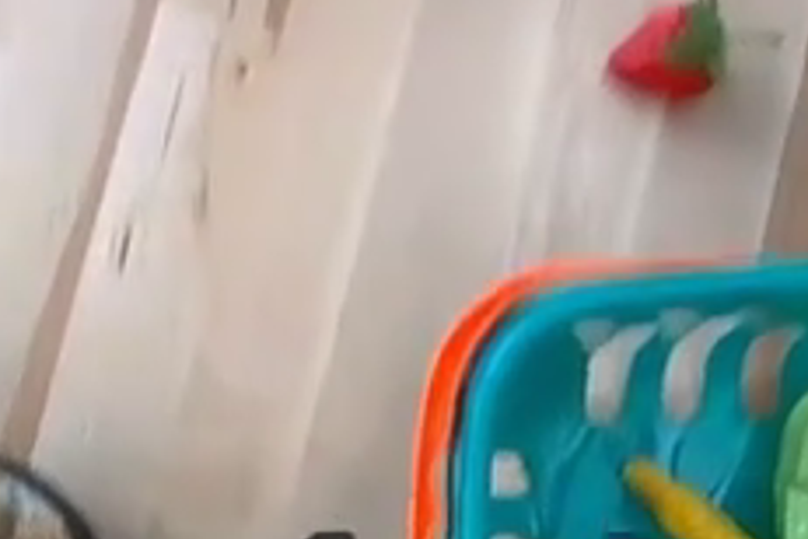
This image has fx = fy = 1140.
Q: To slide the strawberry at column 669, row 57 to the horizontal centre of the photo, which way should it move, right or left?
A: left
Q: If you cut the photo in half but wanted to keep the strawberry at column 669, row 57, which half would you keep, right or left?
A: right
